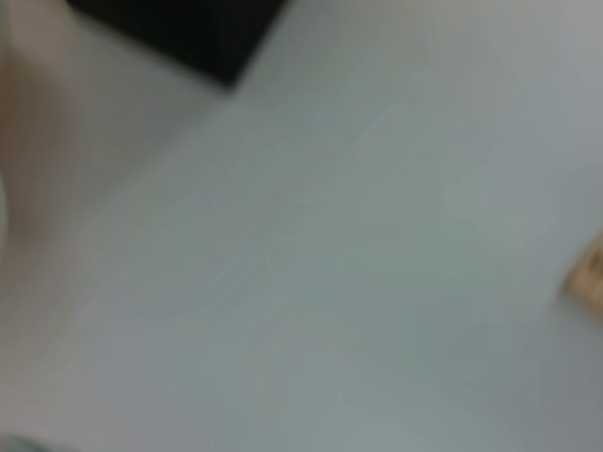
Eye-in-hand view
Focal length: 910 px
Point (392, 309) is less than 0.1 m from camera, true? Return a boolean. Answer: False
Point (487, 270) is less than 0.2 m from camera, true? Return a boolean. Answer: False
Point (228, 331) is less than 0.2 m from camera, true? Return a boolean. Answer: False
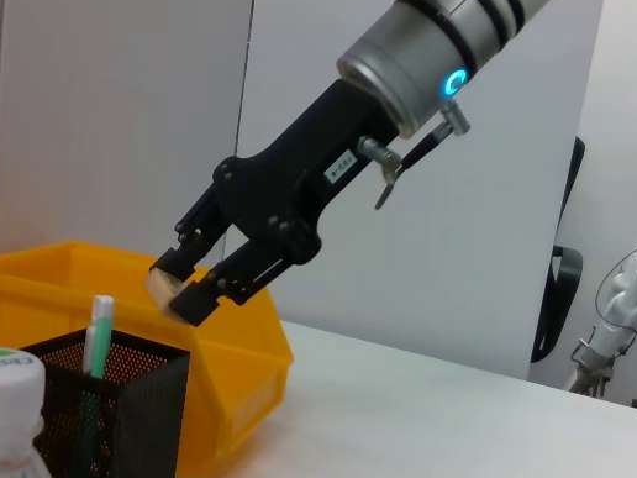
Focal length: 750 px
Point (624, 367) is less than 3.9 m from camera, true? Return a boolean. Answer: True
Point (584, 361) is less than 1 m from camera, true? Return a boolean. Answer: False
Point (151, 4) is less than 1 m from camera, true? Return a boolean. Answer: True
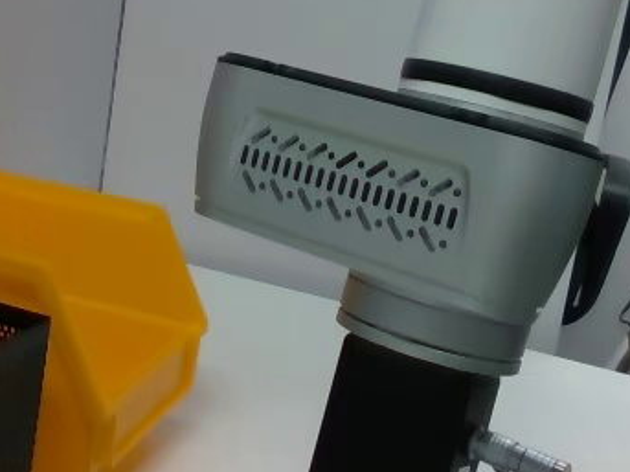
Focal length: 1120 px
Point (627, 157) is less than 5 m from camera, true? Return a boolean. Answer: True
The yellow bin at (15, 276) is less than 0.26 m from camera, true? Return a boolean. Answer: False
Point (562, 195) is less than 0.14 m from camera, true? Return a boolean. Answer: False
